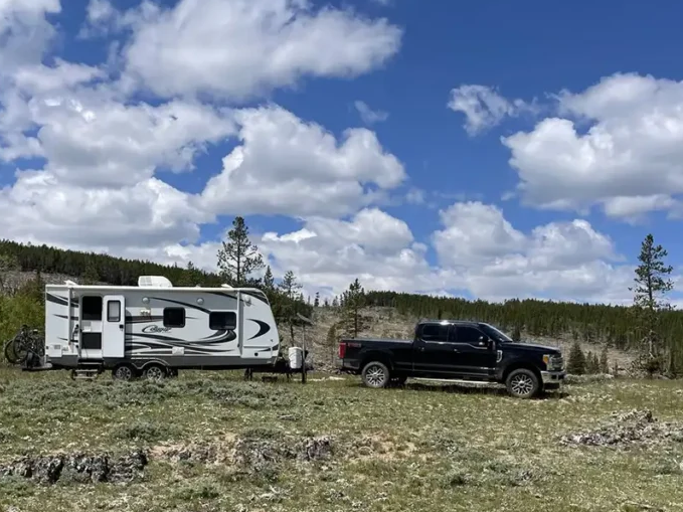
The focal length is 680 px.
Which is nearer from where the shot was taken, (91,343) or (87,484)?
(87,484)

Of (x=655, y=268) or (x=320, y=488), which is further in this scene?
(x=655, y=268)

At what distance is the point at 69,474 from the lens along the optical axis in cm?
977

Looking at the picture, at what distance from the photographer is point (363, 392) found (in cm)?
2129

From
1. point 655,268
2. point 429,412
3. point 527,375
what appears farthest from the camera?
point 655,268

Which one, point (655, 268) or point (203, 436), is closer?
point (203, 436)

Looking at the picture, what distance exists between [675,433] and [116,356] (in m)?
16.3

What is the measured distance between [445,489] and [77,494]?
5.32m

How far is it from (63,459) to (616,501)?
817 centimetres

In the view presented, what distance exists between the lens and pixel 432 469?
37.3ft

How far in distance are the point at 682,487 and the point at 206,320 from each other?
50.9 ft

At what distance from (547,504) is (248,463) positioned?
4.57 m

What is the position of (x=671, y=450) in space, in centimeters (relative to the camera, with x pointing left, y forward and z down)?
(-646, 1373, 382)

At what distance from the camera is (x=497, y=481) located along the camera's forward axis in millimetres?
10734

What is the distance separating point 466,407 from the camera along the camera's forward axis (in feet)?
61.1

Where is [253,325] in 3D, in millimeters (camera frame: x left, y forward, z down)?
(3028, 23280, 2402)

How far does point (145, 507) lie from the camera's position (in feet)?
28.5

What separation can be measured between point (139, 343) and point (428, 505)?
15269mm

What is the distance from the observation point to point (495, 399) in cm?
2046

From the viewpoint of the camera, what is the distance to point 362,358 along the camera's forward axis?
2290cm

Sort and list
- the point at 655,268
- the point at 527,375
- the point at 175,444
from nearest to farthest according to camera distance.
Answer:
the point at 175,444
the point at 527,375
the point at 655,268

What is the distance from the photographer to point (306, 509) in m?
8.99

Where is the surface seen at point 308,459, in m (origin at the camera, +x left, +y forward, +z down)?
(0.58, 11.65, 3.50)
